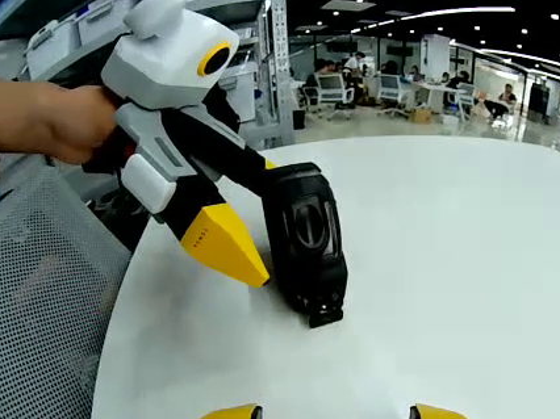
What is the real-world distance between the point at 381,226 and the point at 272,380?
183 mm

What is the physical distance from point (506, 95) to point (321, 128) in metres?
3.93

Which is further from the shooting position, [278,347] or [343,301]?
[343,301]

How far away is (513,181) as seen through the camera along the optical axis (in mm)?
346

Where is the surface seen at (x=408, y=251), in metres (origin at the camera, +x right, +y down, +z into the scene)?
(0.111, 0.035, 0.223)

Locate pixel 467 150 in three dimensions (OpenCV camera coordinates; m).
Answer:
(0.382, -0.147, 0.487)

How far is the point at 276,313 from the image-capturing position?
0.611ft

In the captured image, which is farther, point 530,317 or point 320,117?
point 320,117

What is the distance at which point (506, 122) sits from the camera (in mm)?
3709

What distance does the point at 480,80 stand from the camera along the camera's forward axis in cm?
411.5

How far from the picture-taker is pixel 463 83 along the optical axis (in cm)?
394.0

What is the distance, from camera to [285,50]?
32.85 inches

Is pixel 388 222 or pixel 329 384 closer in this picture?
pixel 329 384

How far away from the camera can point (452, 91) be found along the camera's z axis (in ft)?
12.61

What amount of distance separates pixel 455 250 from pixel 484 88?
5996 mm

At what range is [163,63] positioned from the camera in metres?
0.13

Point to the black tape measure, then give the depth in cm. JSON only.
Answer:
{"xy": [308, 242], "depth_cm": 16.4}

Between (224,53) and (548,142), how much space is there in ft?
17.03
